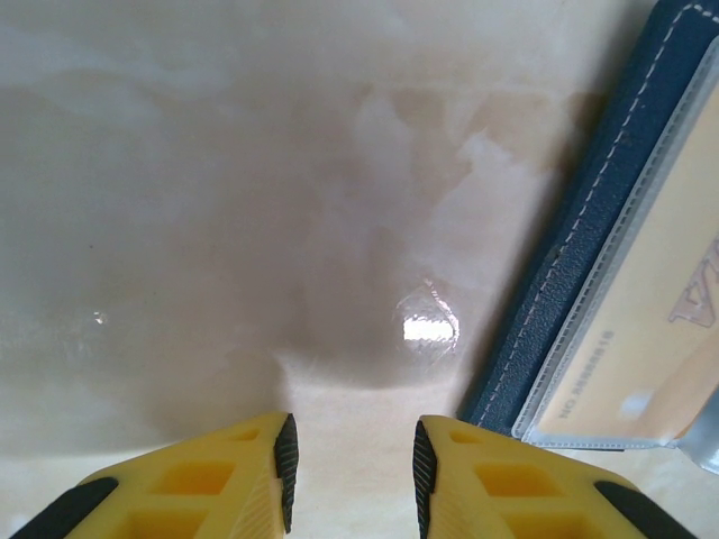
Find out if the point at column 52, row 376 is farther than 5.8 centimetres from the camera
Yep
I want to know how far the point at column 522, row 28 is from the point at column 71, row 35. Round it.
Roughly 7 centimetres in a straight line.
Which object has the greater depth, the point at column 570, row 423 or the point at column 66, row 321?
The point at column 570, row 423, it's more distant.
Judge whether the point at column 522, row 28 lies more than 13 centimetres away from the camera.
Nope
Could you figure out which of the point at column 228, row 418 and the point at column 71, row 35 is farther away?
The point at column 228, row 418 is more distant.
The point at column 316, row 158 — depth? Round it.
8 centimetres from the camera.
